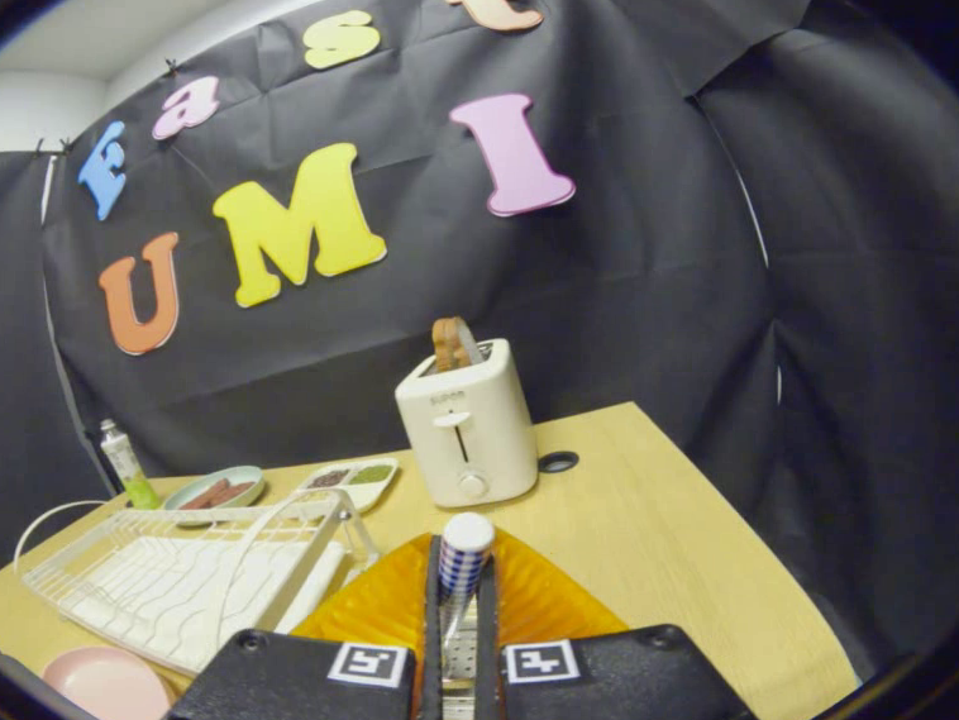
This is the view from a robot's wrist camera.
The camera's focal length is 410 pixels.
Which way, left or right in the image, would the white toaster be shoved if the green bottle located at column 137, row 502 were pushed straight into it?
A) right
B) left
A
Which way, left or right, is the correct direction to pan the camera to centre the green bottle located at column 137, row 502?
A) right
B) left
B
